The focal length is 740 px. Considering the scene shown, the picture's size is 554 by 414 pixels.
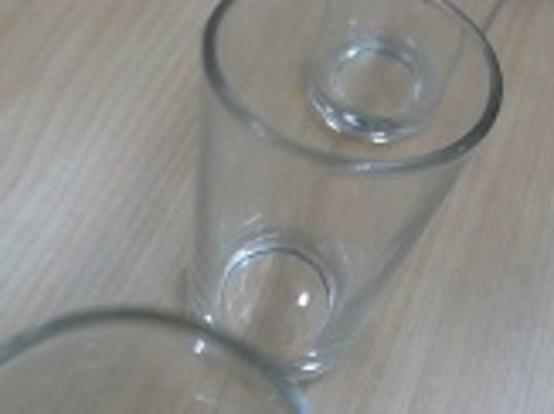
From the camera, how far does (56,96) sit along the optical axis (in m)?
0.291

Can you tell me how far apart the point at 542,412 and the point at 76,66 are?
0.217 meters

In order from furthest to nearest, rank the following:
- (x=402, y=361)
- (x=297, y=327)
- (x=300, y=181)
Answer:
(x=402, y=361) → (x=297, y=327) → (x=300, y=181)

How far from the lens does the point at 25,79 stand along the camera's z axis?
0.294m

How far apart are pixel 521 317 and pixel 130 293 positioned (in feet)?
0.438

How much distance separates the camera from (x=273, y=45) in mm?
189

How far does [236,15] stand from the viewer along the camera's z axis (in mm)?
174

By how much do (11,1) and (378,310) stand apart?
0.208 meters

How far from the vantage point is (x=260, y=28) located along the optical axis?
0.601 ft

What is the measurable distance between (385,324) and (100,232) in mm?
103

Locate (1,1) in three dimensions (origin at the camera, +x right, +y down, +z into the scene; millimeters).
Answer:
(-122, -91, 319)

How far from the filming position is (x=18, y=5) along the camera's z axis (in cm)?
32.0

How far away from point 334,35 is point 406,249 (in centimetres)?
5.7

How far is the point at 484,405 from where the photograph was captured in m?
0.240

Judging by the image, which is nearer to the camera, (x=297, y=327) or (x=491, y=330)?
(x=297, y=327)

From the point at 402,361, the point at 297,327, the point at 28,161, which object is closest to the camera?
the point at 297,327

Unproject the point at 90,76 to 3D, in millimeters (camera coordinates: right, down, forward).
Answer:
(-77, -54, 300)

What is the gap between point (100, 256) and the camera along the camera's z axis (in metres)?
0.251

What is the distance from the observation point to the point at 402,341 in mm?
249

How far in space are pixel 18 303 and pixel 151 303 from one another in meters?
0.044

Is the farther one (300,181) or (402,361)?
(402,361)

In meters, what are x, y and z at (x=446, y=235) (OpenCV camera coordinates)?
(0.060, 0.011, 0.278)

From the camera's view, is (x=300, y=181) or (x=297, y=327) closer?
(x=300, y=181)
